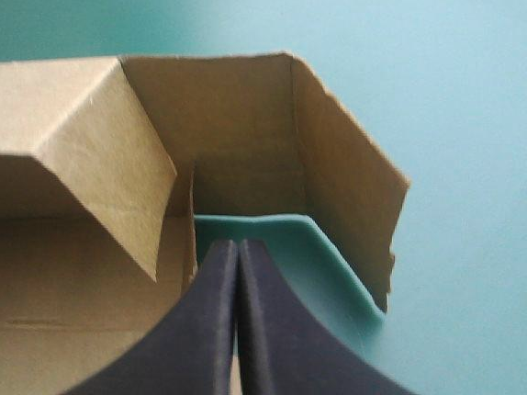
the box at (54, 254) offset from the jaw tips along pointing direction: 222 mm
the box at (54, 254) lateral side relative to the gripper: left
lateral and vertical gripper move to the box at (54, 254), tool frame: left 150 mm; down 140 mm
